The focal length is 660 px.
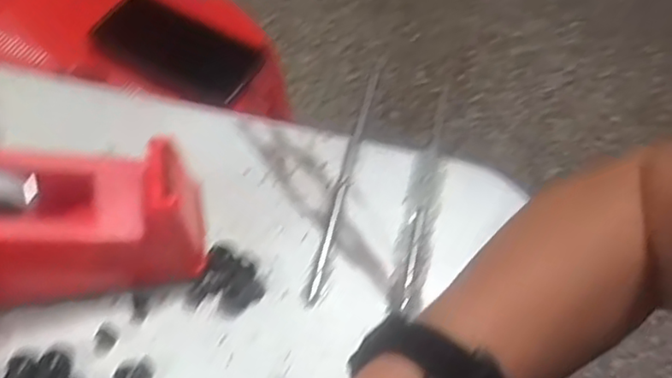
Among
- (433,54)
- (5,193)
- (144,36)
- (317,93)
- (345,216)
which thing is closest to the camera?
(5,193)

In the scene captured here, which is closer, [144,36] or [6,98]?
[6,98]

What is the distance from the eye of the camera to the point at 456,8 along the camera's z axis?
4.885 feet

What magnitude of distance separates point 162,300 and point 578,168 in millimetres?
1111

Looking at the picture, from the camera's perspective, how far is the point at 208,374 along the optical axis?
13.28 inches

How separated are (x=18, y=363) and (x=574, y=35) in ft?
4.720

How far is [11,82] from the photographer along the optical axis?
0.435 metres

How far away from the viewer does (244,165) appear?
411 mm

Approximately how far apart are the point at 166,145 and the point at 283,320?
0.112 metres

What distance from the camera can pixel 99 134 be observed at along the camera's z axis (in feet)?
1.364

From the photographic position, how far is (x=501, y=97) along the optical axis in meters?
1.366

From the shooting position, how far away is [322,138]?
420mm

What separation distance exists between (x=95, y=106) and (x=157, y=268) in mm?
131

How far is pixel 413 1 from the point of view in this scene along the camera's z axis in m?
1.449

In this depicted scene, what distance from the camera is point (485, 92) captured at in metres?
1.418

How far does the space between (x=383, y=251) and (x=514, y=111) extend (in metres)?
1.052

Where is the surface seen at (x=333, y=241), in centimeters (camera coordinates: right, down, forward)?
(-0.1, 3.1, 38.2)

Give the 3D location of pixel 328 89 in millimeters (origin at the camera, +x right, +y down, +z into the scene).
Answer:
(-15, -206, 1357)

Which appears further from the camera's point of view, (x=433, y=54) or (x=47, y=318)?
(x=433, y=54)

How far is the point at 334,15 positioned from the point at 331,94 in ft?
0.791

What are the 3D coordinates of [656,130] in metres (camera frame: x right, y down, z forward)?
(0.675, -0.124, 1.386)

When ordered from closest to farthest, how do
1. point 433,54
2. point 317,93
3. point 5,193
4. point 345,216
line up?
1. point 5,193
2. point 345,216
3. point 317,93
4. point 433,54

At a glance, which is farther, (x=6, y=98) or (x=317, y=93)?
(x=317, y=93)
